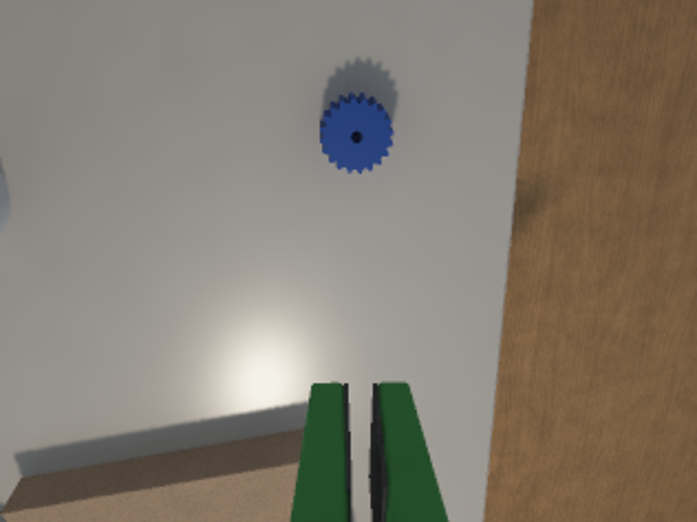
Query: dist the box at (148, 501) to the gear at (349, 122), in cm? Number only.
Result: 32.7
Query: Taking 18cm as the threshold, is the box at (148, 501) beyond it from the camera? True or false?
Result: true
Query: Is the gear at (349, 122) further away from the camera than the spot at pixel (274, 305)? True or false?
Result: false
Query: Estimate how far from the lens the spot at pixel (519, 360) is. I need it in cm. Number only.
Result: 155.6
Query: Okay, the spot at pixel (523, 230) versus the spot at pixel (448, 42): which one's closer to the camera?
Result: spot at pixel (448, 42)
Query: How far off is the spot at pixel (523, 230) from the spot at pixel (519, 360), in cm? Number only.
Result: 37.8
